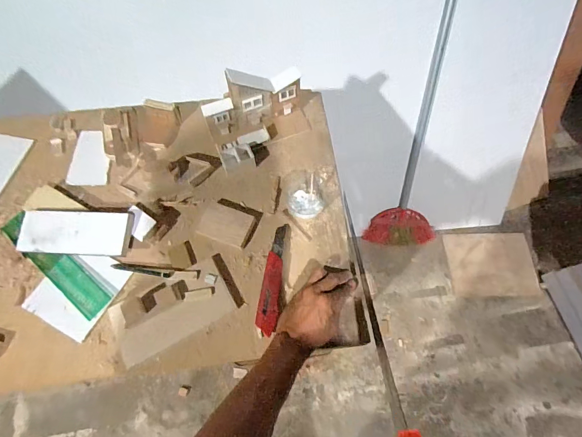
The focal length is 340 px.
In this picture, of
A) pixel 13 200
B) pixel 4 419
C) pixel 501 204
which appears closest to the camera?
pixel 13 200

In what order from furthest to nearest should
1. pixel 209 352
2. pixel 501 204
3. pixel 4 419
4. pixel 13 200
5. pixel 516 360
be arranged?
pixel 501 204 > pixel 516 360 > pixel 4 419 > pixel 13 200 > pixel 209 352

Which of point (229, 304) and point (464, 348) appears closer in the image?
point (229, 304)

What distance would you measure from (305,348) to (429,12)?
0.967 meters

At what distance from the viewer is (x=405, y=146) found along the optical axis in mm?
1195

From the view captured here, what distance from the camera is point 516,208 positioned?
1.447m

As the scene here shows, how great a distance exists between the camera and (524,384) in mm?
1202

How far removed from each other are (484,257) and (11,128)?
1.488m

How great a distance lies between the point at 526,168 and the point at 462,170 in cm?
27.3

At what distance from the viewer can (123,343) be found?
508mm

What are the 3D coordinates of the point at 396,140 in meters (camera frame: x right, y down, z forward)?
(0.364, -0.270, 1.191)

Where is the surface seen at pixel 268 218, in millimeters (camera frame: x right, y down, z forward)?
(-41, 0, 618)

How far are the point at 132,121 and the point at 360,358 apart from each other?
1014 millimetres

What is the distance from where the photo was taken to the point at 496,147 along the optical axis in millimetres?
1299

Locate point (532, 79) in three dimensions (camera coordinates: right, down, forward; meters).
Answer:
(0.811, -0.469, 1.156)

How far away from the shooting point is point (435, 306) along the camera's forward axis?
4.254 ft

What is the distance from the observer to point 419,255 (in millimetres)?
1364

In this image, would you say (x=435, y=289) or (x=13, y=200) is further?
(x=435, y=289)

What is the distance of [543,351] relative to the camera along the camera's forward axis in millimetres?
1238

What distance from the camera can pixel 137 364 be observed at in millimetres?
509

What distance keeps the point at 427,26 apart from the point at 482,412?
1244mm

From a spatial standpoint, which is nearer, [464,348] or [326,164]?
[326,164]

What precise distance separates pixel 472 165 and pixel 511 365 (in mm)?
751
